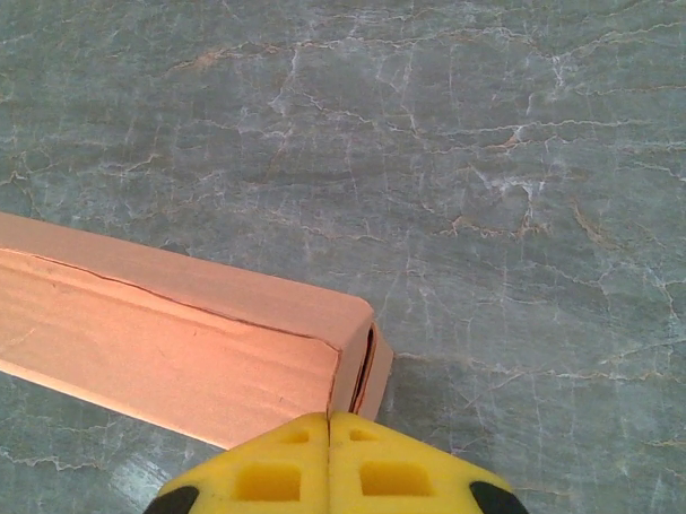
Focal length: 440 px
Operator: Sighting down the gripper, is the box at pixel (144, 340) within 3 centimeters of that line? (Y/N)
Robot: N
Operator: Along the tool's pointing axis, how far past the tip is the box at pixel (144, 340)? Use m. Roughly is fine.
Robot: 0.03 meters
